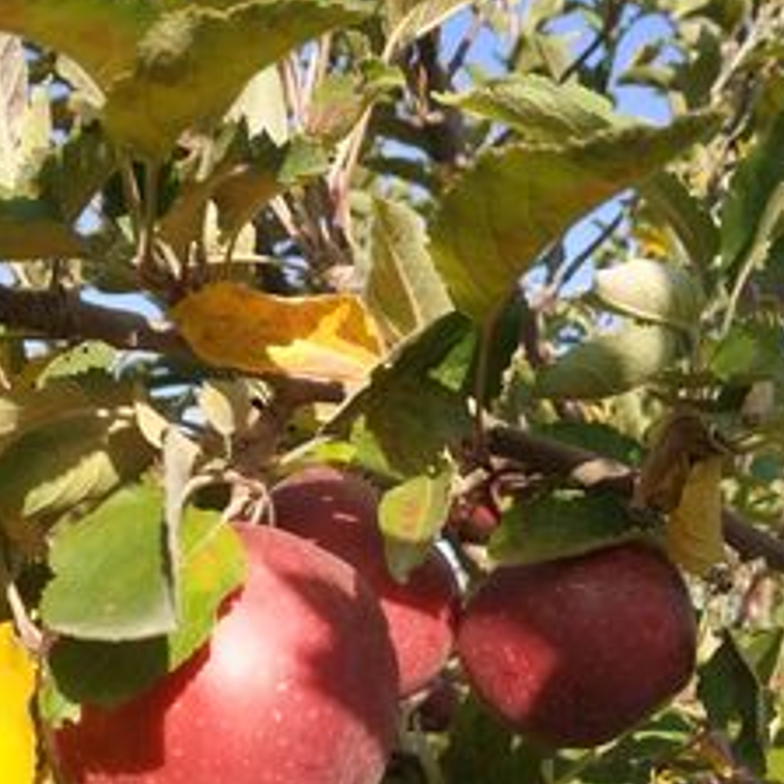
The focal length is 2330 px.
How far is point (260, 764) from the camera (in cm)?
51.8
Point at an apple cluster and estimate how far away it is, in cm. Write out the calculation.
Location: (351, 680)
Opposite edges: (64, 778), (673, 575)
Size in pixels = sqrt((673 - 64)^2 + (778 - 575)^2) = 642 px
Actual size ≈ 14.6 cm
Depth = focal length * actual size / size in pixels = 2330 * 14.6 / 642 = 53.0 cm
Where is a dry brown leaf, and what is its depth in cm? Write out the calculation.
Location: (281, 334)
Opposite edges: (173, 316), (379, 348)
Size in pixels = sqrt((379 - 173)^2 + (348 - 316)^2) = 208 px
Actual size ≈ 4.7 cm
Depth = focal length * actual size / size in pixels = 2330 * 4.7 / 208 = 52.6 cm
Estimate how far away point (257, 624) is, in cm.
51.4
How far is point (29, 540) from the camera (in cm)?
56.4
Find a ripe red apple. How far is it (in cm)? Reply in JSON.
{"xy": [246, 726], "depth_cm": 51.4}
